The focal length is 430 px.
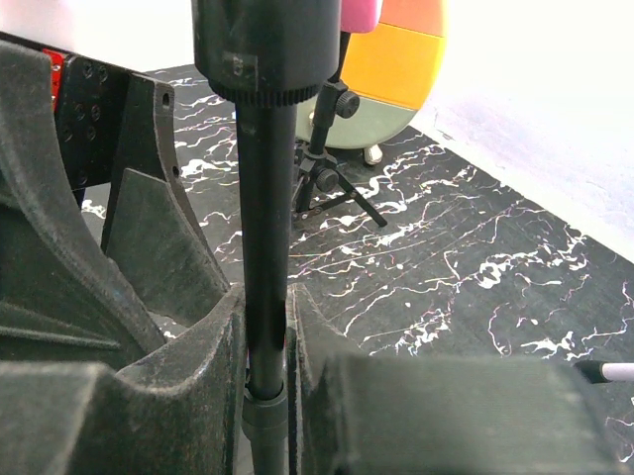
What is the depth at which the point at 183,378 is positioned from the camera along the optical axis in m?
0.07

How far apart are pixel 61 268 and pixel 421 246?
399 millimetres

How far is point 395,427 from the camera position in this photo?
3.1 centimetres

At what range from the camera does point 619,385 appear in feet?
1.27

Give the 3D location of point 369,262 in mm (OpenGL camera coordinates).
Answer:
(53, -26, -439)

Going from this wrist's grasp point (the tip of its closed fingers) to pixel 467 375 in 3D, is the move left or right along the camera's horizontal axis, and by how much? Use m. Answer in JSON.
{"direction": "right", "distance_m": 0.029}

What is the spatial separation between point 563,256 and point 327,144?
1.001 feet

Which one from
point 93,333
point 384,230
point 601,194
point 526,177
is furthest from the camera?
point 526,177

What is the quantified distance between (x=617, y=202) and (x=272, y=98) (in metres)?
0.59

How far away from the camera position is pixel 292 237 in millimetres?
444

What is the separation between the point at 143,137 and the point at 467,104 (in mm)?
560

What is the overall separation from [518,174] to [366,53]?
11.23 inches

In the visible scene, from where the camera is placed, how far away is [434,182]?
1.875ft

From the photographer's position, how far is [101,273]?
4.72 inches

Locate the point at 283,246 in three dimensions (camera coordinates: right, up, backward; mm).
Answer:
(-8, -2, -106)

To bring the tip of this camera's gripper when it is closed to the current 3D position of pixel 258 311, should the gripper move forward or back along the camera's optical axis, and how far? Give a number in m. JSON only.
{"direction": "back", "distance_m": 0.030}

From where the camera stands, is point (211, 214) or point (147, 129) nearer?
point (147, 129)

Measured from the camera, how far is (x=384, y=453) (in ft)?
0.10

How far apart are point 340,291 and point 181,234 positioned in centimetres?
24.2

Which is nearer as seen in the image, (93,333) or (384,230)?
(93,333)

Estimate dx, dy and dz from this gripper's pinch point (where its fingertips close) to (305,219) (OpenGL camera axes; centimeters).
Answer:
(0.5, 3.9, -31.9)

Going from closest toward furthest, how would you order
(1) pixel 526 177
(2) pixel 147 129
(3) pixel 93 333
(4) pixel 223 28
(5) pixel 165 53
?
(4) pixel 223 28 → (3) pixel 93 333 → (2) pixel 147 129 → (1) pixel 526 177 → (5) pixel 165 53

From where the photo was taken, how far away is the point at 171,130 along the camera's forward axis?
187 millimetres

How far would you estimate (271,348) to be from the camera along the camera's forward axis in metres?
0.13

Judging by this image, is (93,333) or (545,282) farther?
(545,282)

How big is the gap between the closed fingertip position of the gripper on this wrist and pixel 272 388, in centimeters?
3.2

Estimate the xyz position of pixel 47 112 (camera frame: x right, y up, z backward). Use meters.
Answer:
(-0.072, 0.034, -0.110)
